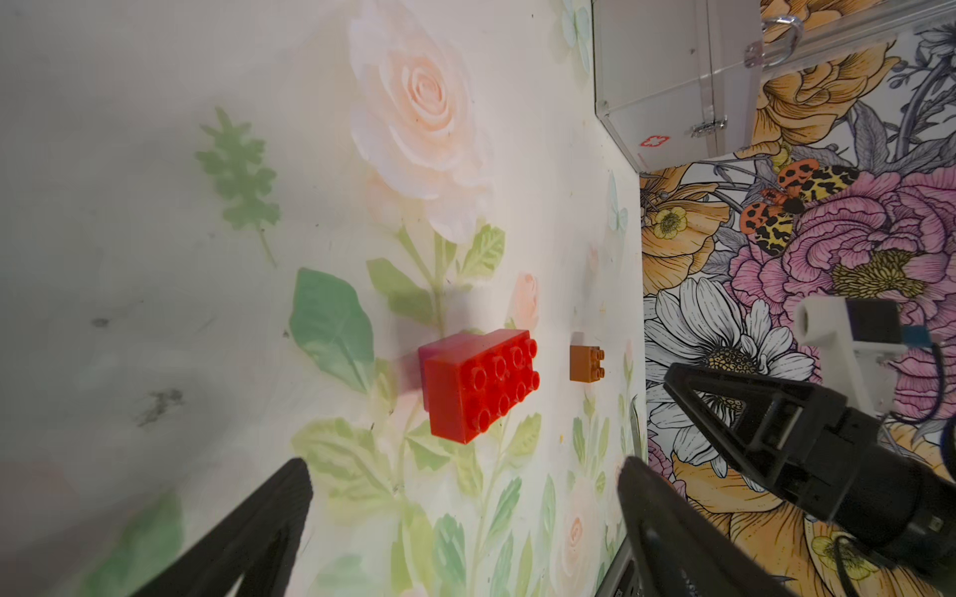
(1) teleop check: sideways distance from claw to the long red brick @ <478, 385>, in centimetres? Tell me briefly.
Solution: Something like 0.4 cm right.
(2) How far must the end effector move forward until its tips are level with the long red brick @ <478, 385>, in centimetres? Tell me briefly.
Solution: Roughly 4.7 cm ahead of the tips.
